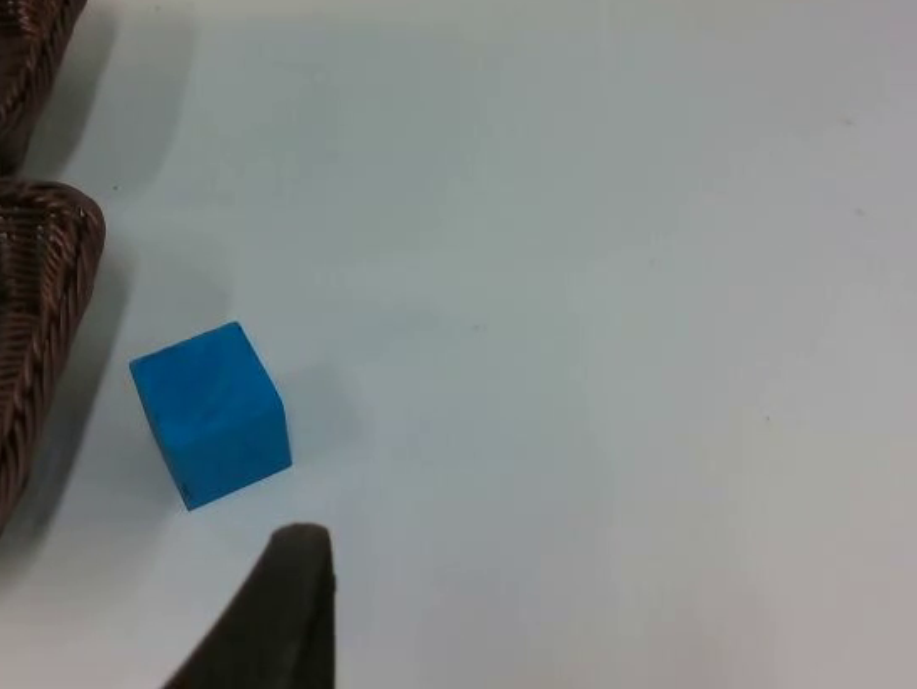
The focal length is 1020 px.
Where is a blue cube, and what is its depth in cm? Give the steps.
Pixel: (209, 412)
Edges: (185, 341), (247, 486)
Span in the image = √((247 − 185)² + (486 − 341)²) = 158 px
Actual span ≈ 6.8 cm
Distance from the camera = focal length × actual span ÷ span in the image = 1020 × 6.8 ÷ 158 = 43.9 cm
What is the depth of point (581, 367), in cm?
48.1
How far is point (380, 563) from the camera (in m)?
0.42
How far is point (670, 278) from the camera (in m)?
0.52
